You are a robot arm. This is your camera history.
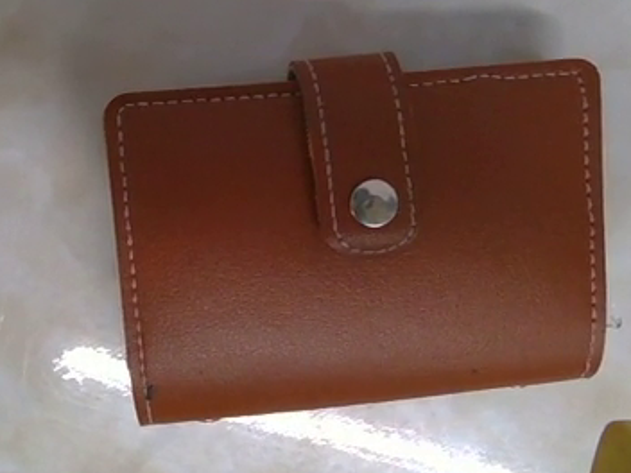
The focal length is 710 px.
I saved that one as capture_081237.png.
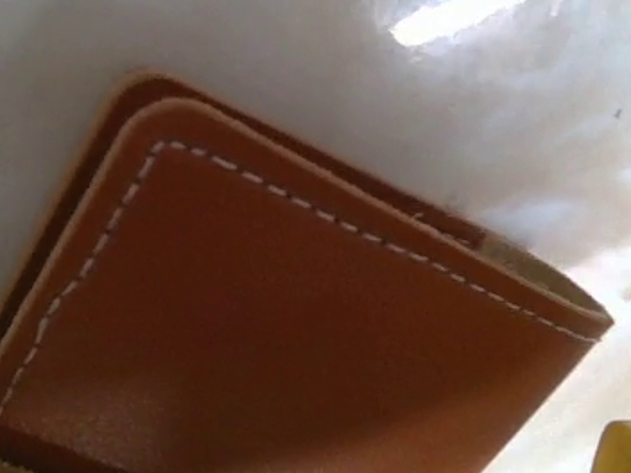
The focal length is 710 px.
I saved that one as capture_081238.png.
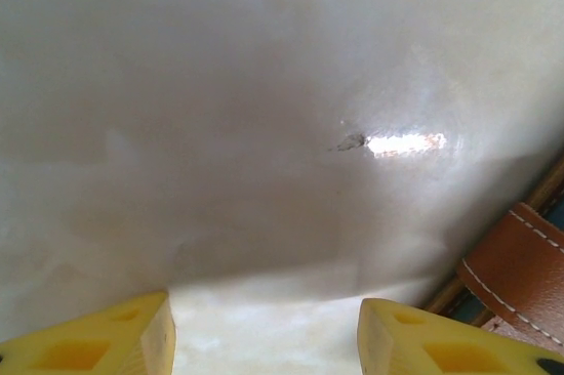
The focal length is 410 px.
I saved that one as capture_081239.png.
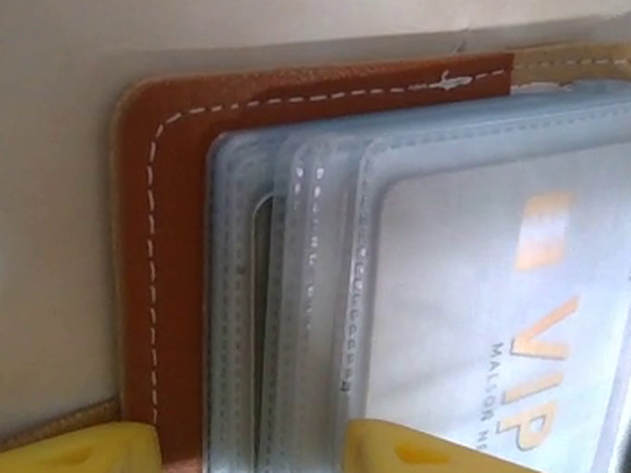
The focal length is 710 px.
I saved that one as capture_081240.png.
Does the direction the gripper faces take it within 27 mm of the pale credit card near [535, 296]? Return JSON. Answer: {"estimate": false}
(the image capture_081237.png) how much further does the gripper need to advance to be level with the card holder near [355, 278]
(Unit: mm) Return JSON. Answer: {"estimate_mm": 56}
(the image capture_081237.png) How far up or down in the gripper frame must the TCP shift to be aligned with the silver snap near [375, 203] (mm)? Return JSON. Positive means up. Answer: {"up_mm": 8}
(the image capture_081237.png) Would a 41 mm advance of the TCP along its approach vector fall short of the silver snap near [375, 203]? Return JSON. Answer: {"estimate": true}
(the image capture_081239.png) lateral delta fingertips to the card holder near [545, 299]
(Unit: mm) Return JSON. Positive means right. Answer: {"right_mm": 56}
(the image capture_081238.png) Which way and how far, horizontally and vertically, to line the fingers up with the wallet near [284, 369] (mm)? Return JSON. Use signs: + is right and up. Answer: {"right_mm": 5, "up_mm": 21}
